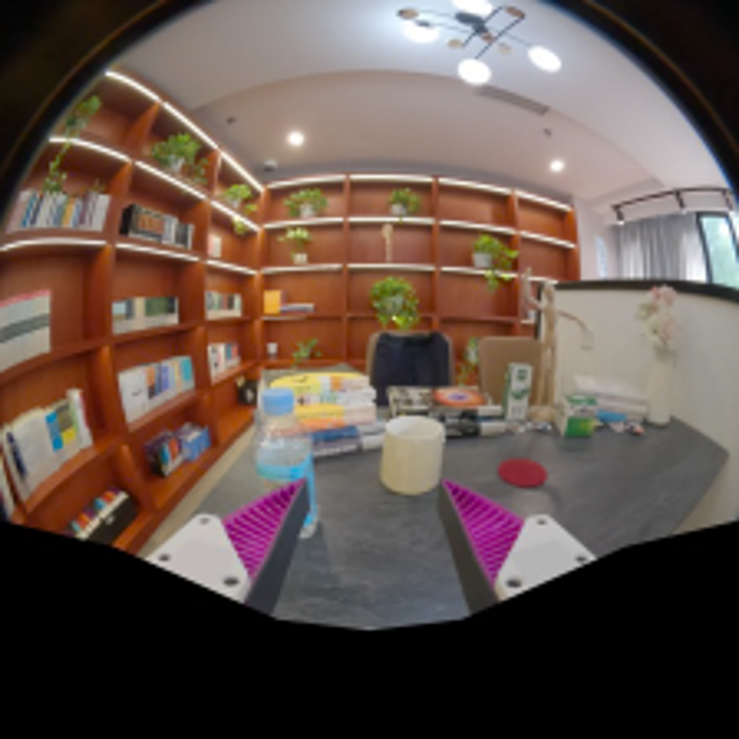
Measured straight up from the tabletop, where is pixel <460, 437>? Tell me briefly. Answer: Pixel <460, 437> is 0.000 metres above the tabletop.
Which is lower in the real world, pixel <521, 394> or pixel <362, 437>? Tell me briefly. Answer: The one that's lower is pixel <362, 437>.
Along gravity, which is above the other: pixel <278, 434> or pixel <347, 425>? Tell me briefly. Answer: Of pixel <278, 434> and pixel <347, 425>, pixel <278, 434> is higher.
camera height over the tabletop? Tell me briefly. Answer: The lens's height over the tabletop is 0.243 metres.
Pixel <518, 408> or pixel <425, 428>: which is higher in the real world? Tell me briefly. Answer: The one that's higher is pixel <425, 428>.
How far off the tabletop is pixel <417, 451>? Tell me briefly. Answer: Pixel <417, 451> is 0.066 metres above the tabletop.
